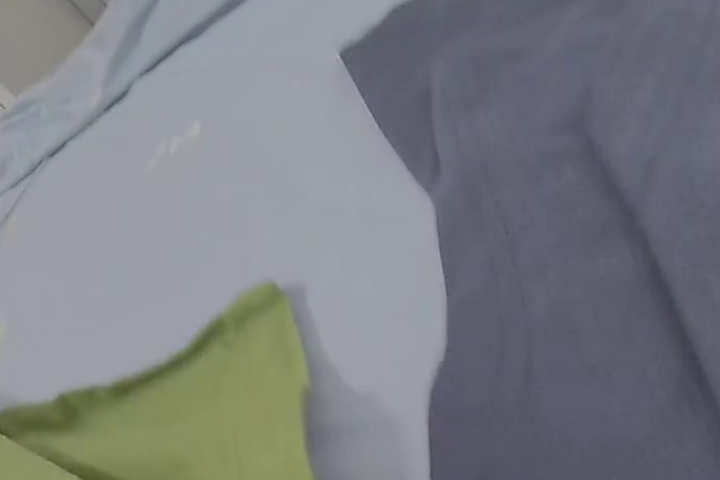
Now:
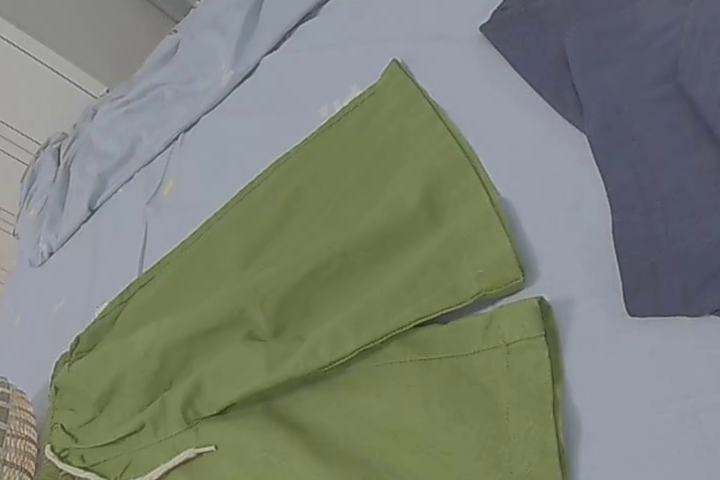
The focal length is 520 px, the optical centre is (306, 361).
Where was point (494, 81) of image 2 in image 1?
[340, 121]
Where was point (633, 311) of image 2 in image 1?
out of view
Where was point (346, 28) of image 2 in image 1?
[217, 53]
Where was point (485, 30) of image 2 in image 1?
[347, 56]
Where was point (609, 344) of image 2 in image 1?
out of view
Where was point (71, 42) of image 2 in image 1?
out of view
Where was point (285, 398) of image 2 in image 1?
out of view
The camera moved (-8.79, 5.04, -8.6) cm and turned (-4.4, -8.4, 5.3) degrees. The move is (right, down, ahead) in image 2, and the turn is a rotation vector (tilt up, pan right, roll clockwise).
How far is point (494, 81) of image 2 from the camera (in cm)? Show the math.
In image 1: (340, 121)
Lens distortion: too large to triangulate
Estimated depth ≈ 31.6 cm
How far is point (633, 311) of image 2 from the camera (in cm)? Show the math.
In image 1: out of view, so can't triangulate
Estimated depth ≈ 20.0 cm
